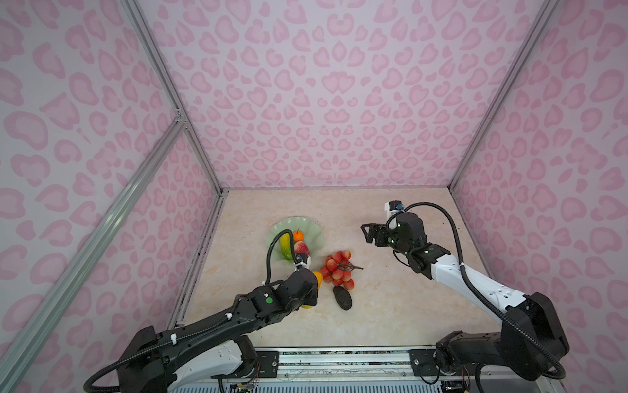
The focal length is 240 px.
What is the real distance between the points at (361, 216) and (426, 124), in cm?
47.2
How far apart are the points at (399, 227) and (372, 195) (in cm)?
55.7
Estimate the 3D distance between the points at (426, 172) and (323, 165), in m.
0.51
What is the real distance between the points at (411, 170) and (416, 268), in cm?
70.1
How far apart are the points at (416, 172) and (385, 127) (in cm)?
31.8
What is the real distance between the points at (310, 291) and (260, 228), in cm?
54.4
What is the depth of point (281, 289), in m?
0.60
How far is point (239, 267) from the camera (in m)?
0.97
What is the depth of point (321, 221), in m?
1.11
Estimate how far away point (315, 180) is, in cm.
123.9
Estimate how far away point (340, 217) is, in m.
1.13
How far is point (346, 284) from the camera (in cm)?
90.0
